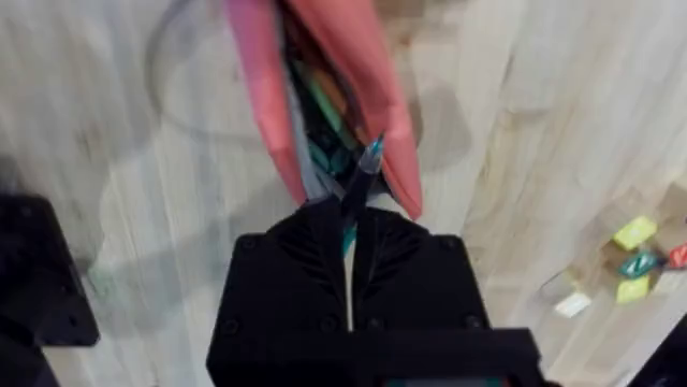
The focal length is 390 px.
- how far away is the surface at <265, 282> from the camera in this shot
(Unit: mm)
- 149 millimetres, roughly.
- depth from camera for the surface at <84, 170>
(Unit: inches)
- 13.1 inches, roughly.
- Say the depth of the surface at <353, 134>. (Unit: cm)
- I'd estimate 29.0 centimetres.
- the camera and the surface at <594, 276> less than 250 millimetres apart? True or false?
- False.
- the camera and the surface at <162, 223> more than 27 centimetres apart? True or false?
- True.
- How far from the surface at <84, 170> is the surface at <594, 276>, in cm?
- Estimated: 52.2 centimetres.
